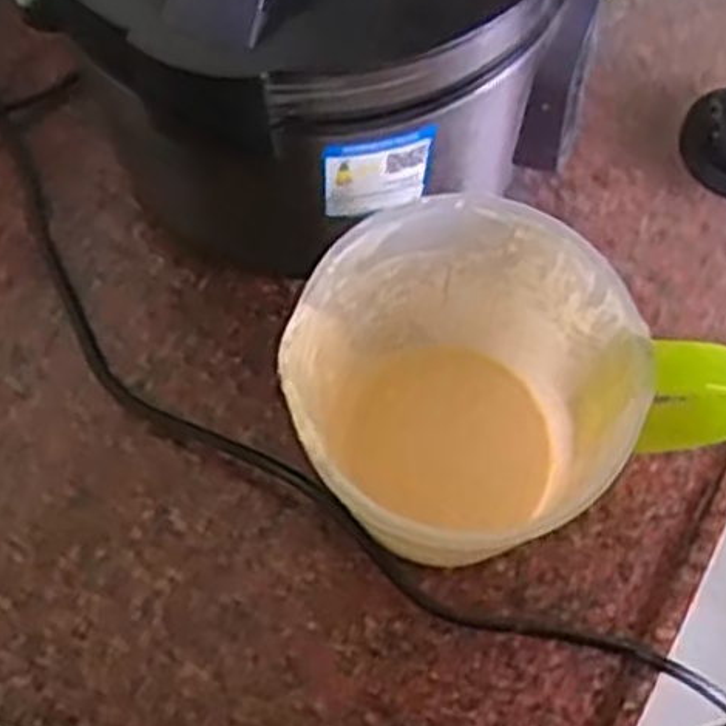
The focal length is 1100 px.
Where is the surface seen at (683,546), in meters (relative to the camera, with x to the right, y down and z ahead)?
(0.153, 0.087, 0.528)

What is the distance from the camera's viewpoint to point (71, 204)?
0.591 meters

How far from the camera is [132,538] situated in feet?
1.766

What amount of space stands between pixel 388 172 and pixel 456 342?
0.415 feet

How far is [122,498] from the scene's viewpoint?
1.785ft

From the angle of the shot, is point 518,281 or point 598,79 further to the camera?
point 598,79

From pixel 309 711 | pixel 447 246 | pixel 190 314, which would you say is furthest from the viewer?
pixel 190 314

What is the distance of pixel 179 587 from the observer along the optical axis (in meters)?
0.530

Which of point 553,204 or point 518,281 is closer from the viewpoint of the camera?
point 518,281

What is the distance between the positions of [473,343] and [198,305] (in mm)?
142

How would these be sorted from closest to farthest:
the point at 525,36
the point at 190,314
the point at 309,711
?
the point at 525,36 < the point at 309,711 < the point at 190,314

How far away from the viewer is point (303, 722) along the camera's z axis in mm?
512

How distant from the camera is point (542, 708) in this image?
1.674 feet

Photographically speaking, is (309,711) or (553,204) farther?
(553,204)

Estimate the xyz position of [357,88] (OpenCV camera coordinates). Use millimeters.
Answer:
(-2, -96, 377)

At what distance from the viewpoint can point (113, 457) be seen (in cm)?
54.8

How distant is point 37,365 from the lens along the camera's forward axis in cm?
56.2

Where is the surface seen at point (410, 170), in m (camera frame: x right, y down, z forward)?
(0.019, -0.078, 0.443)

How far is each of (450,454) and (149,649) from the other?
0.165 m

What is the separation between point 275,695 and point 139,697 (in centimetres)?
6.0

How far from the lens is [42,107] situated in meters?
0.607

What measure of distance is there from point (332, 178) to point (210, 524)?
190mm

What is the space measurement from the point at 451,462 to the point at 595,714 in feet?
0.435
